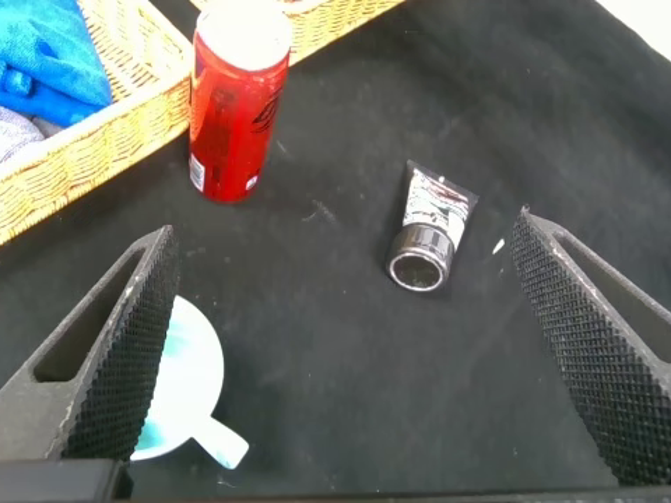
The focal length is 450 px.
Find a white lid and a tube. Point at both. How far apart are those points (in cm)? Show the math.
White lid: at (243, 28), depth ≈ 25.2 cm
Tube: at (439, 207), depth ≈ 37.8 cm
Gap across the image ≈ 17.1 cm
Depth gap = 37.8 - 25.2 = 12.6 cm
Straight-line distance = sqrt(gap across the image^2 + depth gap^2) = sqrt(17.1^2 + 12.6^2) = 21.2 cm
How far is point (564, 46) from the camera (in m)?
0.58
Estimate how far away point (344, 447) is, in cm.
30.3
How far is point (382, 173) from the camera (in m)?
0.42
